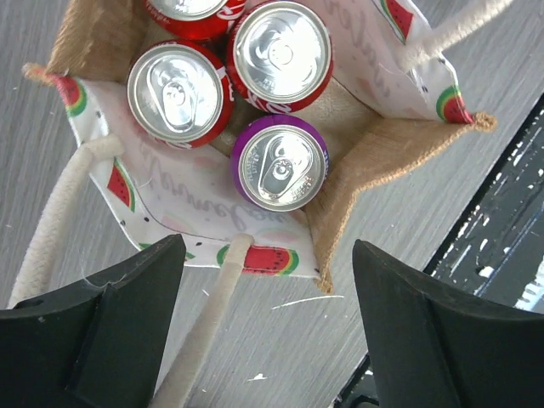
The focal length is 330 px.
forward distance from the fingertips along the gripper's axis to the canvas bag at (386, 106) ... 124 millimetres
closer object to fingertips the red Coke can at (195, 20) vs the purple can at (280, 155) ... the purple can
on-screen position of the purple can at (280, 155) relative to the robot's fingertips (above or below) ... above
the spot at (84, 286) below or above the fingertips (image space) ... below
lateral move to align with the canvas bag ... right: 84 millimetres
